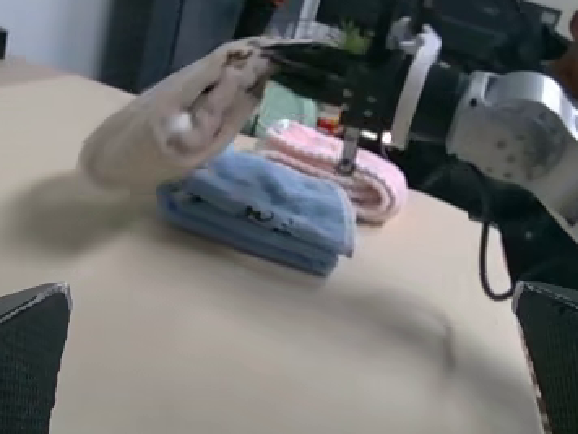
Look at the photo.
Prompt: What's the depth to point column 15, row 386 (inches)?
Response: Roughly 3.0 in.

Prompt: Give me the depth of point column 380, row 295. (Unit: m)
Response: 0.480 m, roughly.

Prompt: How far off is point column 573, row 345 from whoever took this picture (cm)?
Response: The depth is 8.8 cm.

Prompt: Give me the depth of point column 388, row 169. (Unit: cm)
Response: Estimated at 67.5 cm.

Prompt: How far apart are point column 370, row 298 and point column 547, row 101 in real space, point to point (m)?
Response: Looks like 0.179 m.

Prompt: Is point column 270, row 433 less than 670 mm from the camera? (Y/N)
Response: Y

